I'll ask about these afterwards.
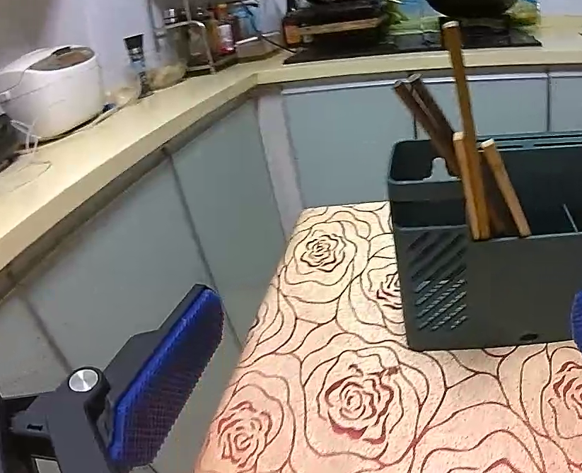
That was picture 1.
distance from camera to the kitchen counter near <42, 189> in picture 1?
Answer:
616 mm
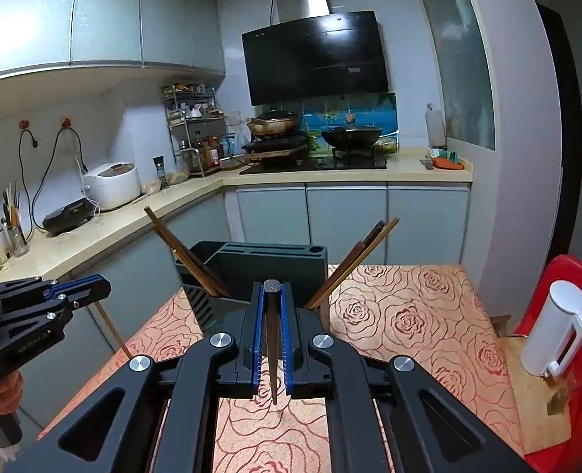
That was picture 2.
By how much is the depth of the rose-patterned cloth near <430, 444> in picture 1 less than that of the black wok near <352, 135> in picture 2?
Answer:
846 mm
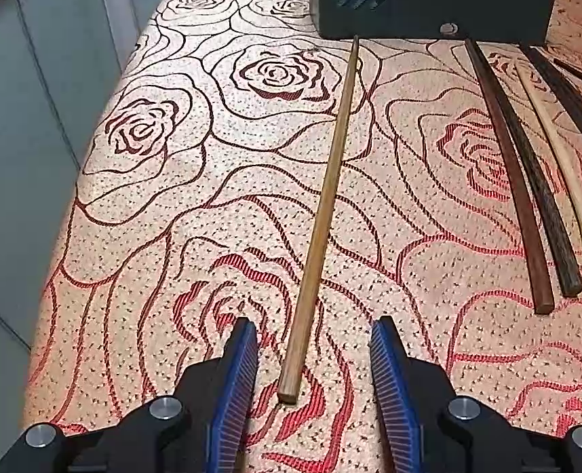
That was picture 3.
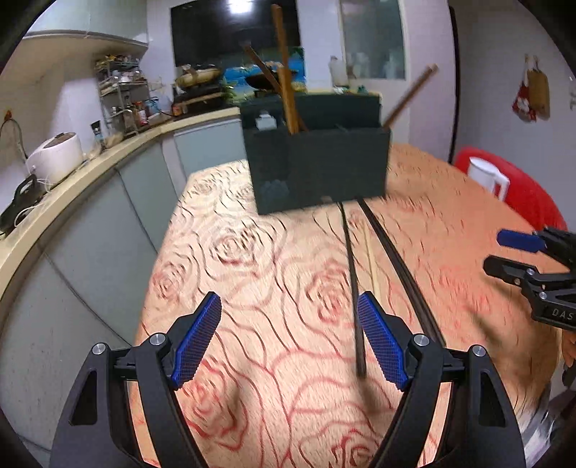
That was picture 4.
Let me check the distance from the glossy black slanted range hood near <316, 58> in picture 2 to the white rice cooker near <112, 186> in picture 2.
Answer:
1287 mm
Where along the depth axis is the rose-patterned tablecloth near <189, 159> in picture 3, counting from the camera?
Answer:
198 mm
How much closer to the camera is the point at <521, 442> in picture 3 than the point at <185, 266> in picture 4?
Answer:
189 mm
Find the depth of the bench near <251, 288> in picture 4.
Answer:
220 mm
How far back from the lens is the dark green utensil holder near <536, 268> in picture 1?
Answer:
278 mm
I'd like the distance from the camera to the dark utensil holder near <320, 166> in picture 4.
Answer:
287 mm
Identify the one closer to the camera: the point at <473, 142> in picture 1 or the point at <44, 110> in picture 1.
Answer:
the point at <473, 142> in picture 1
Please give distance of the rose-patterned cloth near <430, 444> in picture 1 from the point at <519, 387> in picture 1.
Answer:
83 mm
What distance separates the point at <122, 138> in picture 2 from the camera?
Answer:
1105 mm
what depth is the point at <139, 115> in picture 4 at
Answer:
1008 mm
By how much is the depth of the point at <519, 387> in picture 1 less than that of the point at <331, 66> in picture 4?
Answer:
931 mm
